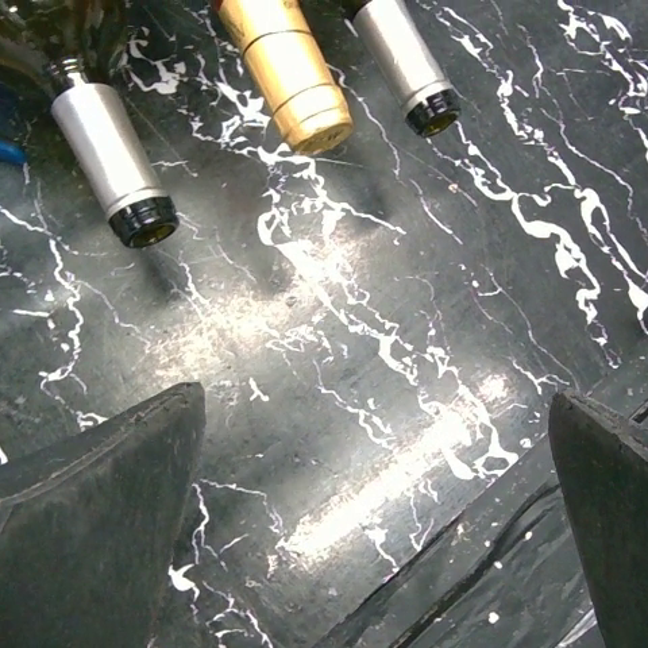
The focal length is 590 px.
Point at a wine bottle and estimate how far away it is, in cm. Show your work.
Location: (420, 84)
Edge pixels: (382, 71), (427, 45)
Span in the image = √((427 - 382)² + (71 - 45)²) = 52 px
Physical span ≈ 2.6 cm
Depth = focal length × physical span / span in the image = 590 × 2.6 / 52 = 29.5 cm
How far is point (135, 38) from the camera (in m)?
0.35
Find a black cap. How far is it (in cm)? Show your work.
Location: (145, 222)
Edge pixels: (116, 233), (174, 212)
Span in the image = √((174 - 116)² + (233 - 212)²) = 62 px
Physical span ≈ 2.6 cm
Depth = focal length × physical span / span in the image = 590 × 2.6 / 62 = 24.7 cm
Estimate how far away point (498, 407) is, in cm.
37.0
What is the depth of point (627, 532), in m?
0.10
